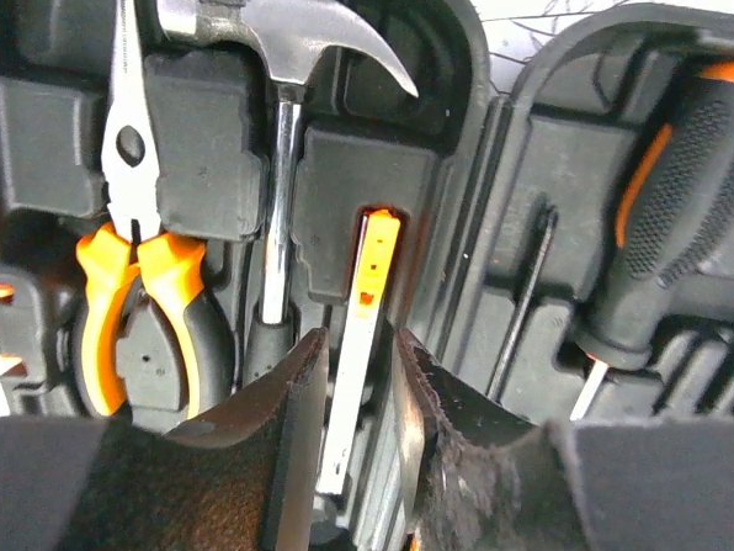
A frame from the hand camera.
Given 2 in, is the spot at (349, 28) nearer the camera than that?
No.

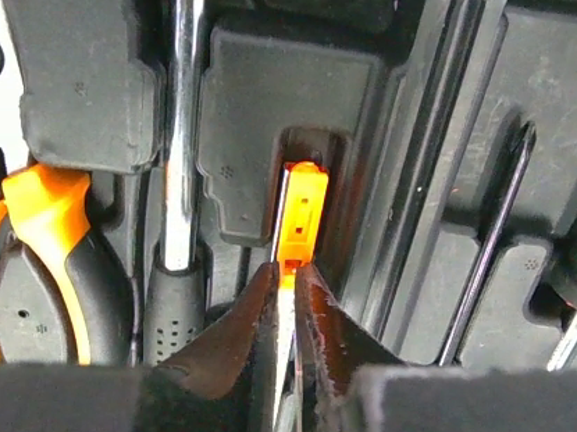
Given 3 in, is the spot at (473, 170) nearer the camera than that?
No.

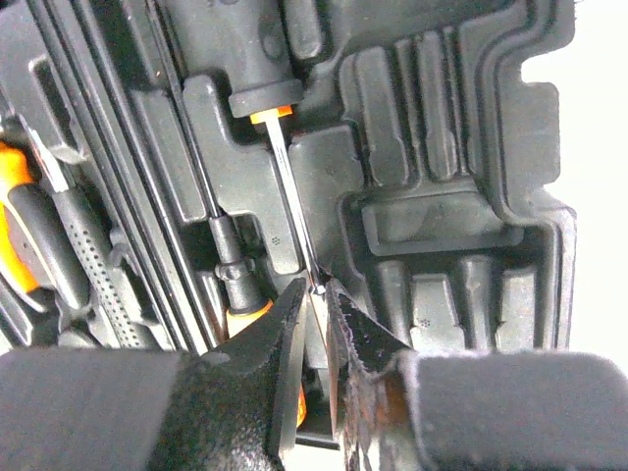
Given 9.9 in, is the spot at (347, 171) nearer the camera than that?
Yes.

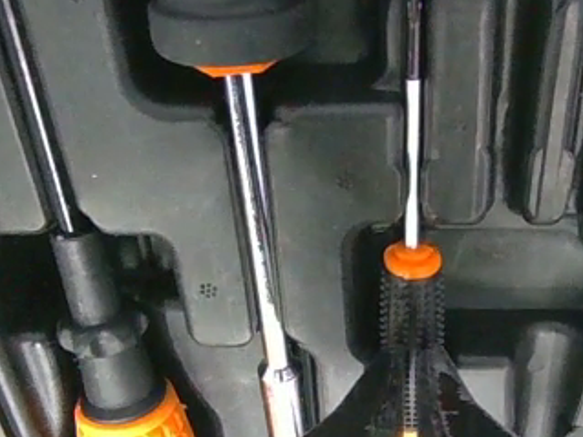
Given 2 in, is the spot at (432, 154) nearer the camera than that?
No.

